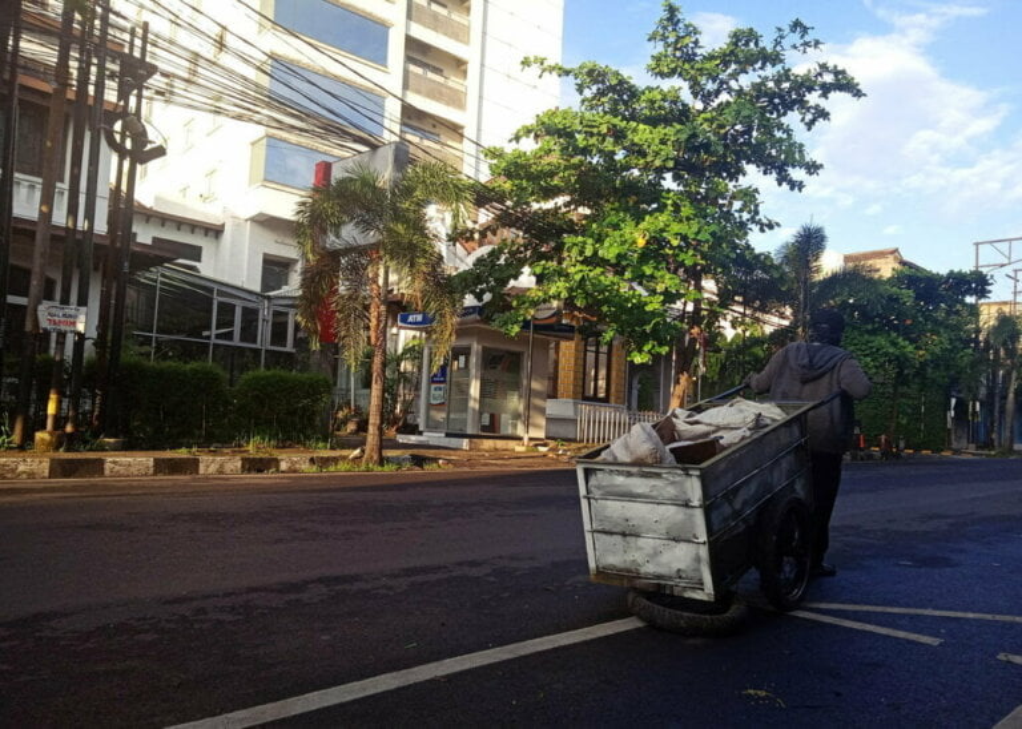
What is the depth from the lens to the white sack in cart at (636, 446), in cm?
380.7
